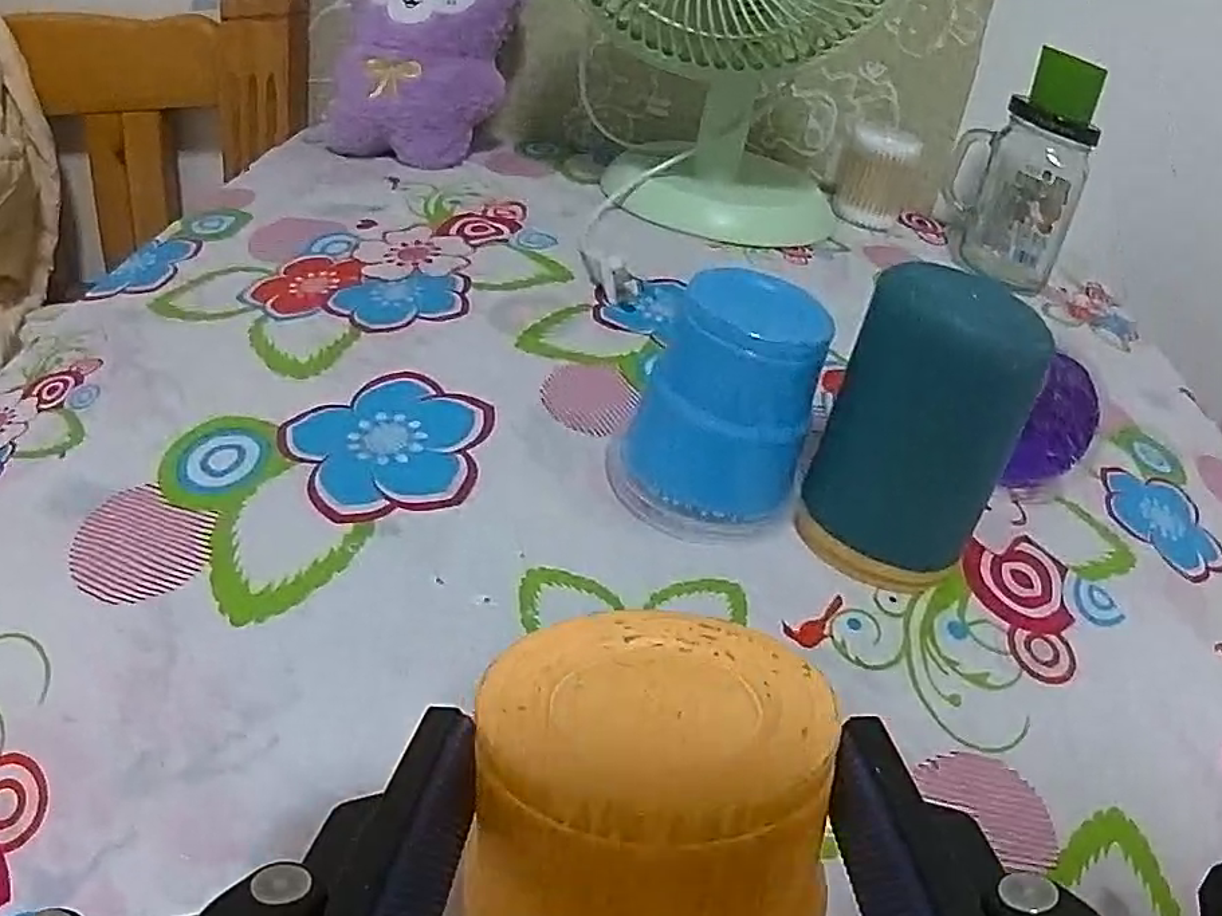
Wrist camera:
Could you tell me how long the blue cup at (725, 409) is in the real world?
9.8 centimeters
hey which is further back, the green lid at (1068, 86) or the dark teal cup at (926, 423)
The green lid
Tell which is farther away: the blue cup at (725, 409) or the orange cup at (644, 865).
The blue cup
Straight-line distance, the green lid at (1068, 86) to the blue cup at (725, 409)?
43.7 centimeters
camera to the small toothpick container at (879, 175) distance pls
59.1 centimeters
